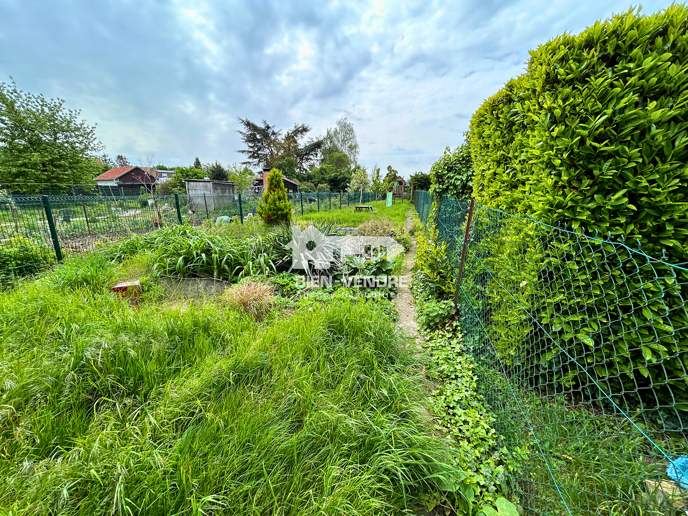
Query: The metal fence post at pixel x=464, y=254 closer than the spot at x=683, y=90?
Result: no
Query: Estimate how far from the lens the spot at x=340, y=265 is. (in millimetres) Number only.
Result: 4743
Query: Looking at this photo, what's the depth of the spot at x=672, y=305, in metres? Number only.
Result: 2.351
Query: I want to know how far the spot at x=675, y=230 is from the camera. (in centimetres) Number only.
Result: 224.6
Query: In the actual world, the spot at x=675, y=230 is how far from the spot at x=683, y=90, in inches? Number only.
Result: 41.5
